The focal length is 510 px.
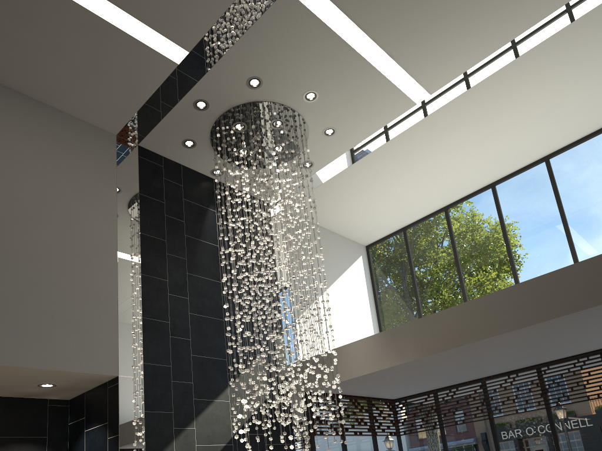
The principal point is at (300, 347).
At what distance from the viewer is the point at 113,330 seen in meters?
5.64

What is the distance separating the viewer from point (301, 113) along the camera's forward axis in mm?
6396

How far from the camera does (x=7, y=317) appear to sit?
16.0ft

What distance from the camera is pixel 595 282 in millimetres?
5034

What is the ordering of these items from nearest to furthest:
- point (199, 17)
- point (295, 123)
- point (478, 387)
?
point (199, 17), point (295, 123), point (478, 387)

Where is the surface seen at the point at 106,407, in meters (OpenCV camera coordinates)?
(-2.17, 0.68, 5.64)

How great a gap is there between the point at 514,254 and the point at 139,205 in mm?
5658

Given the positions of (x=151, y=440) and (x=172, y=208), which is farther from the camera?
(x=172, y=208)

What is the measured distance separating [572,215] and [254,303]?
501 cm

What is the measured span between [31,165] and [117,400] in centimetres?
270

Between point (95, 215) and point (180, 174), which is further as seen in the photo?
point (180, 174)

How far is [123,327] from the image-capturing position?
5737 millimetres

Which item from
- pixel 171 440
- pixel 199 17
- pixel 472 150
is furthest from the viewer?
pixel 472 150

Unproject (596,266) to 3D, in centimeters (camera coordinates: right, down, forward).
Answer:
(294, -81, 505)

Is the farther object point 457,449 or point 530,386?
point 457,449

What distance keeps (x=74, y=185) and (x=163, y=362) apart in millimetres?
2240

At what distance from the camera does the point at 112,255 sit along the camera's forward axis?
5.89 metres

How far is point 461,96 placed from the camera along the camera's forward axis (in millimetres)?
6410

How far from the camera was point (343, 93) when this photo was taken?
6.14 meters

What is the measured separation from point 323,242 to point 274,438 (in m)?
3.87

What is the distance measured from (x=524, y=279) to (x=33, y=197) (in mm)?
6797

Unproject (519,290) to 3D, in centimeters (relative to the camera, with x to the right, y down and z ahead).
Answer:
(240, -62, 555)

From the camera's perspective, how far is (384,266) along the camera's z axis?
9.76 metres
